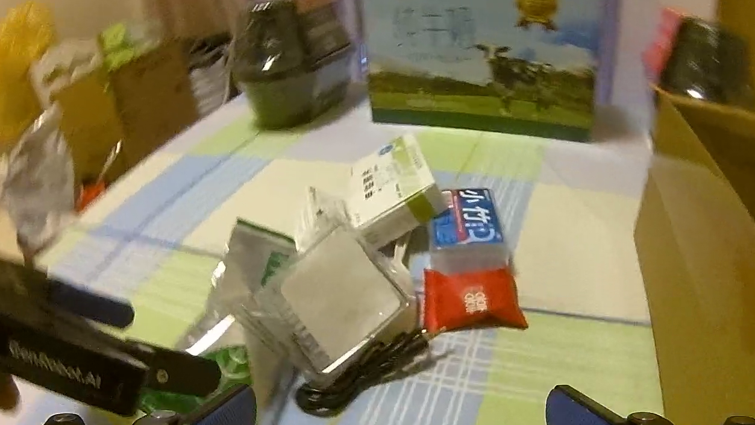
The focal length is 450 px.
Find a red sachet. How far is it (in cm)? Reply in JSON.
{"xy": [467, 299], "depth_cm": 28.0}
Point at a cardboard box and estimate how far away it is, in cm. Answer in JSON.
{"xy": [731, 324], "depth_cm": 14.9}
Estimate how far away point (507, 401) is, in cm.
23.9
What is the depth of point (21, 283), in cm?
15.8
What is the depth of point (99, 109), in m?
0.940
